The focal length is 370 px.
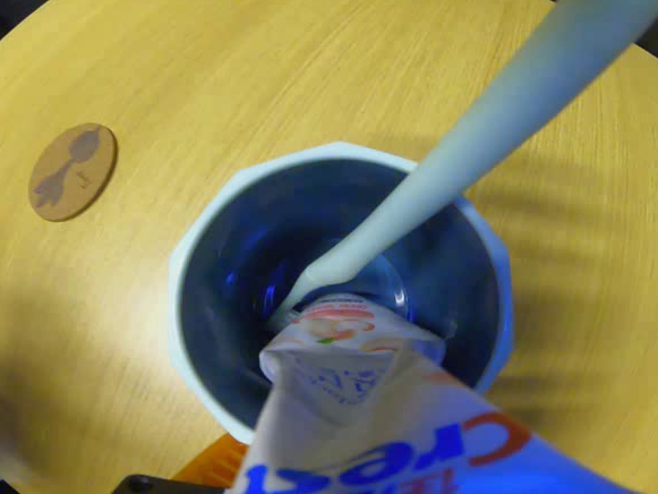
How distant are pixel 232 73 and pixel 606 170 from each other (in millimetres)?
296

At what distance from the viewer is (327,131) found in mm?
221

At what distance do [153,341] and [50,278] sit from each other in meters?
0.101

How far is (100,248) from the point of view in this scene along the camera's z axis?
203 millimetres

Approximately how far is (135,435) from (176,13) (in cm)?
40.8

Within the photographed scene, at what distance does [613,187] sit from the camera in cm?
20.5

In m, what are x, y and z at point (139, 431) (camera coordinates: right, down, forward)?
(-0.117, 0.128, 0.173)

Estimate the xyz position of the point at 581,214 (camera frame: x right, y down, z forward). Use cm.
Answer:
(17.0, -2.4, 20.1)

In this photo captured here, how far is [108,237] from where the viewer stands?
20.5 cm

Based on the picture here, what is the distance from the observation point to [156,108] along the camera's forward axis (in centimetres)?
23.1

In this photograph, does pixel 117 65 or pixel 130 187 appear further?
pixel 117 65

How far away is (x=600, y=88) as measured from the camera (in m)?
0.231

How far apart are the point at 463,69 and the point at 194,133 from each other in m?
0.207

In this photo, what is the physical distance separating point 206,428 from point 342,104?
0.245m

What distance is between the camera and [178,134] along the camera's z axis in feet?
0.733

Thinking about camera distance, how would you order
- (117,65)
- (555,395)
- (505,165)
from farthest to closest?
1. (117,65)
2. (505,165)
3. (555,395)

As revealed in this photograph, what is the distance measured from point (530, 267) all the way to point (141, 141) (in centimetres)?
27.5

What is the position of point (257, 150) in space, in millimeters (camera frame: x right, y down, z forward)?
(-45, -69, 218)

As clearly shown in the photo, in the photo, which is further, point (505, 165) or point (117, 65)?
point (117, 65)

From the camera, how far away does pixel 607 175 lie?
208 mm

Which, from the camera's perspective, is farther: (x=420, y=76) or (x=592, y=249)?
(x=420, y=76)

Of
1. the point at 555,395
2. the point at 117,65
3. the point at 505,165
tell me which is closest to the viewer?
the point at 555,395

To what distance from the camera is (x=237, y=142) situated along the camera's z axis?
0.220m
